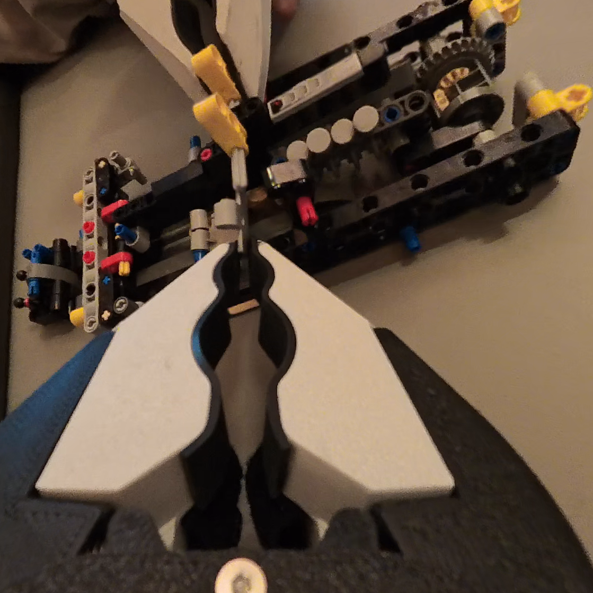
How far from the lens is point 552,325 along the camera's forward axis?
13.7 centimetres

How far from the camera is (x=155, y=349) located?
8.7 centimetres

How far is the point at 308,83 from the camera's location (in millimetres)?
141

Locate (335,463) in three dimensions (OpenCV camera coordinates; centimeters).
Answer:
(0.5, 2.6, 6.9)

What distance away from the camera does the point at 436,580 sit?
5.3cm

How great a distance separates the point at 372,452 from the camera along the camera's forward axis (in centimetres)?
7.1

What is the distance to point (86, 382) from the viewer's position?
78 millimetres

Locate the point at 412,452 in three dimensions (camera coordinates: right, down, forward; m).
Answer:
(0.018, 0.025, 0.072)

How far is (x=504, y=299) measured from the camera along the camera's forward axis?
144 millimetres

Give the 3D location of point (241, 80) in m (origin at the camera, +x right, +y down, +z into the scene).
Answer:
(-0.020, -0.075, 0.145)

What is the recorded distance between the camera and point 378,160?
15.8 centimetres

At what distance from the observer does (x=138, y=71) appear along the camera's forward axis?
0.274 m

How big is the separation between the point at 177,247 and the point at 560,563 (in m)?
0.161

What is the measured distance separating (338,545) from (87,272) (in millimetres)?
159
